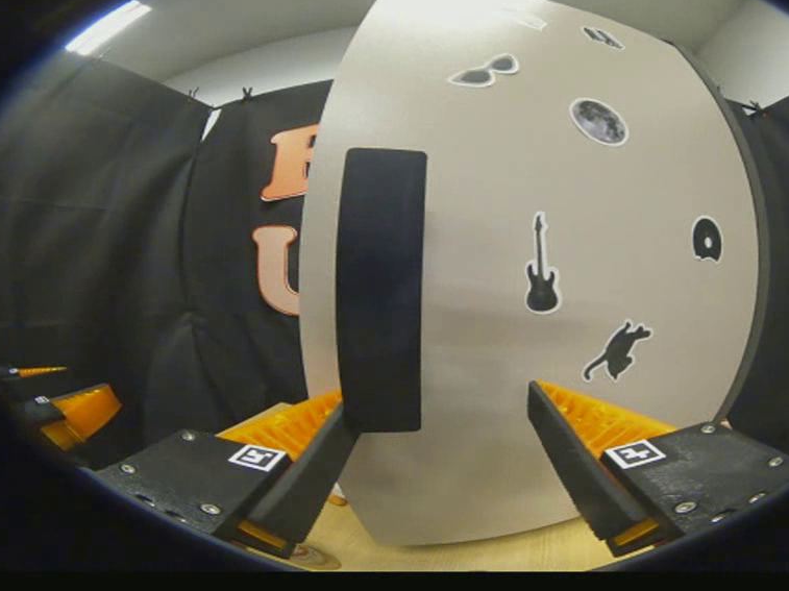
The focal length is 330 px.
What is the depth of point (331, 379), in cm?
14.1
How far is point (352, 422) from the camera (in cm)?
10.9
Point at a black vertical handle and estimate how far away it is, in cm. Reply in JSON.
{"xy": [379, 239], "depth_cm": 11.6}
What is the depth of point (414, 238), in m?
0.12
